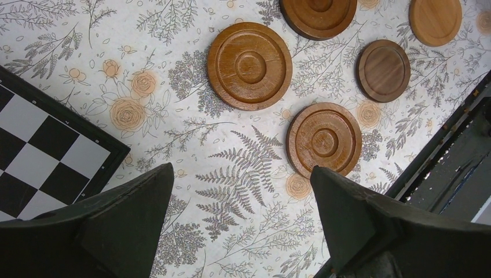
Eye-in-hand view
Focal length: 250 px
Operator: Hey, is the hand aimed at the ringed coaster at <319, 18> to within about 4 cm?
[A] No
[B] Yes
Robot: [A] No
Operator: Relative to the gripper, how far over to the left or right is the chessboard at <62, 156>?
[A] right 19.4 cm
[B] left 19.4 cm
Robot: [B] left 19.4 cm
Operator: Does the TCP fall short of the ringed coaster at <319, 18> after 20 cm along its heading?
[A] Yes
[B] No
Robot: [A] Yes
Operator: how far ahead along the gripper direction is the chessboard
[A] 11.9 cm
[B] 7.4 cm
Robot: [B] 7.4 cm
